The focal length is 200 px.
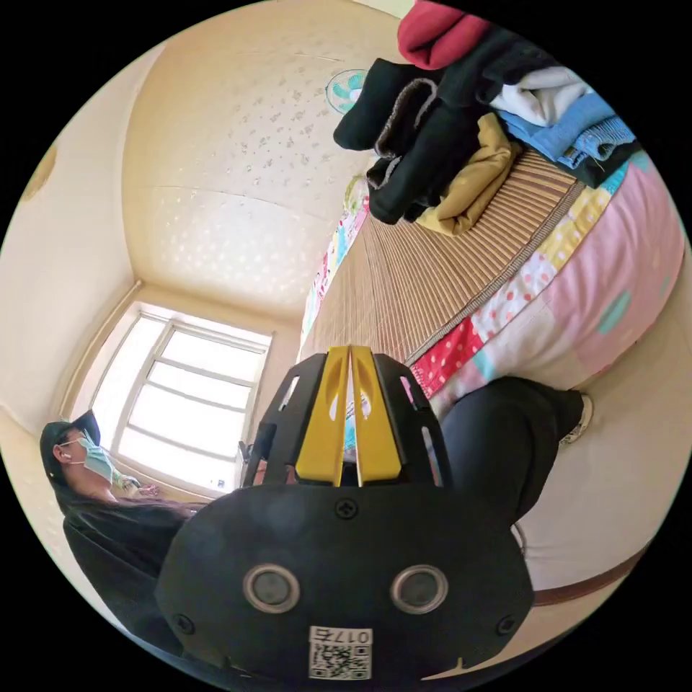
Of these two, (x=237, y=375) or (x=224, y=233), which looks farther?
(x=237, y=375)

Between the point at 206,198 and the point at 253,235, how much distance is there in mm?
502

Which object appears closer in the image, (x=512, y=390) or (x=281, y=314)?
(x=512, y=390)

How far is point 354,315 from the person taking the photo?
0.523 m

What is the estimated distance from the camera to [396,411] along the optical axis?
0.077 metres

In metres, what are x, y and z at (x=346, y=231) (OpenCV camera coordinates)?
(0.008, -0.663, 0.977)

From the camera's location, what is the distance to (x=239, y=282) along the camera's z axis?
64.91 inches

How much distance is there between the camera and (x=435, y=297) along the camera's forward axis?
235 mm

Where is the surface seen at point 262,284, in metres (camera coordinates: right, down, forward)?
(-0.757, -0.629, 1.686)

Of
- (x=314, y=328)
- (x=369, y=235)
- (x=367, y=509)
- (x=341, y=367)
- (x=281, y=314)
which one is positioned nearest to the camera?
(x=367, y=509)

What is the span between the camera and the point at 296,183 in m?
1.034

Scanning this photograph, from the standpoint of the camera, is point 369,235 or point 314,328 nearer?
point 369,235

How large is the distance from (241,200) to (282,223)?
0.367 meters

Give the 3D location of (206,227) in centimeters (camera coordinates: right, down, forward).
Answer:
(-111.2, -101.1, 120.2)

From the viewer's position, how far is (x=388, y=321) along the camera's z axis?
339mm

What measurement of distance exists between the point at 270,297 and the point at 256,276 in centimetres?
25.4

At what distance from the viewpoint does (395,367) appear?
0.099m

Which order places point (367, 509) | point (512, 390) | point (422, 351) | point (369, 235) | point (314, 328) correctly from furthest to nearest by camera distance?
point (314, 328), point (369, 235), point (422, 351), point (512, 390), point (367, 509)

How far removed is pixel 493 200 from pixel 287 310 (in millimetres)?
1948

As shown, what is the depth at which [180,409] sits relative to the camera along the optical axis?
4.408 feet

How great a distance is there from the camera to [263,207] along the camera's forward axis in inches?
45.45

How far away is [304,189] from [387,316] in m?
1.305

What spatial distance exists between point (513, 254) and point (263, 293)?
1.937 metres
